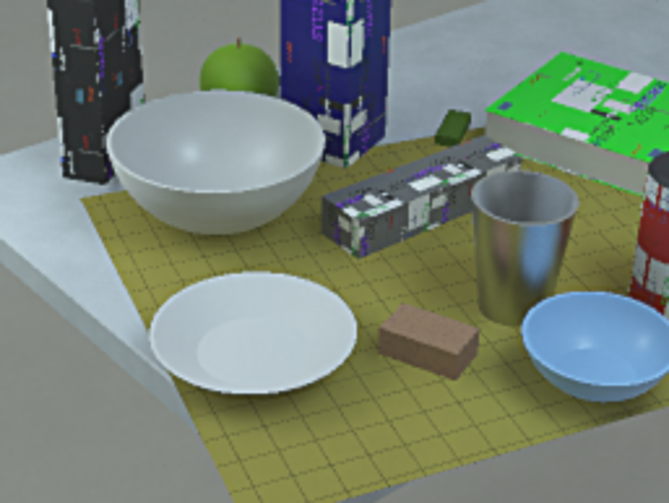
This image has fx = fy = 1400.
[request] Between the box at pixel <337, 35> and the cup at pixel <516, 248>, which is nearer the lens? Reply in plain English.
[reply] Of the cup at pixel <516, 248> and the box at pixel <337, 35>, the shallower in depth is the cup.
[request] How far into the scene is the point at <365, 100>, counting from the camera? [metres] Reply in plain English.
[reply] The point at <365, 100> appears at a camera distance of 1.242 m.
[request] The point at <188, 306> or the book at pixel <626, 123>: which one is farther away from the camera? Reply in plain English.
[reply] Looking at the point at <188, 306> and the book at pixel <626, 123>, the one further back is the book at pixel <626, 123>.
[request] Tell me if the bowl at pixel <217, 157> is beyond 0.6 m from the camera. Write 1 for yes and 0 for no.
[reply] 1
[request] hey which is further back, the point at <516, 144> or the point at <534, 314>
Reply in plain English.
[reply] When the point at <516, 144> and the point at <534, 314> are compared by camera distance, the farther is the point at <516, 144>.
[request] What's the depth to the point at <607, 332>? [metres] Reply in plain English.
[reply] From the lens, the point at <607, 332> is about 1.027 m away.
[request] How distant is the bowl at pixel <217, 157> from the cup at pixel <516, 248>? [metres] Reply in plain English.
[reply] The distance separating the cup at pixel <516, 248> and the bowl at pixel <217, 157> is roughly 0.331 m.
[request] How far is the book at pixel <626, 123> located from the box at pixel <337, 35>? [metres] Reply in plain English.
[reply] The Euclidean distance from the book at pixel <626, 123> to the box at pixel <337, 35> measures 0.281 m.
